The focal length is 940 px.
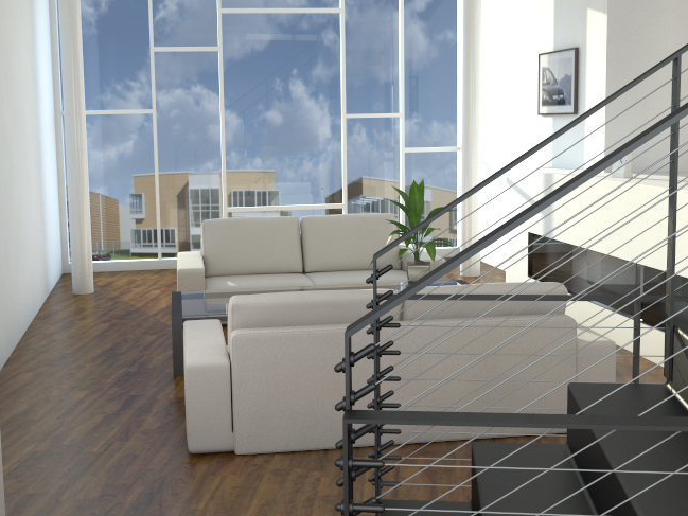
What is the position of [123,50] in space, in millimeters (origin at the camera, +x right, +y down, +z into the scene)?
(-1755, -1654, 7369)

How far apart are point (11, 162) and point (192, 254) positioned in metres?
1.34

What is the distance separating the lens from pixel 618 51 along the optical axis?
219 inches

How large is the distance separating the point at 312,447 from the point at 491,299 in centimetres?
117

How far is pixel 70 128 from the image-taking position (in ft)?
20.9

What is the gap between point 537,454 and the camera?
243 centimetres

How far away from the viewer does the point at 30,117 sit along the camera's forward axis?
232 inches

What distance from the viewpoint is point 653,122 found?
560 cm

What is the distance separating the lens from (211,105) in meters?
7.57

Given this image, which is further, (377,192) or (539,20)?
(377,192)

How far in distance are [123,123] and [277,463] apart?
4.78 m

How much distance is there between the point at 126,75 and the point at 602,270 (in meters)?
4.16

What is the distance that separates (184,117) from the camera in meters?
7.54

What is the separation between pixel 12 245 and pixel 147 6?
3046 mm

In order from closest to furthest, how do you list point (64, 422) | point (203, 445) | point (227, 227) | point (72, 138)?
point (203, 445), point (64, 422), point (227, 227), point (72, 138)

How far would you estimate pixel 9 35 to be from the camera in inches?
202

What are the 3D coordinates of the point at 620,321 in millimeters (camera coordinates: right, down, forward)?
(1414, 325, 4899)

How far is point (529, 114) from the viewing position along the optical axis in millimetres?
6712

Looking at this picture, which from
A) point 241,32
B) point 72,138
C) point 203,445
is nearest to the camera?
point 203,445

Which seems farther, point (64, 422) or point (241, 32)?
point (241, 32)

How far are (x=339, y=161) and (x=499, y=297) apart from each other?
17.8ft

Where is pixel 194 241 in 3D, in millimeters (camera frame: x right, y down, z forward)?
(-1233, -140, 7694)
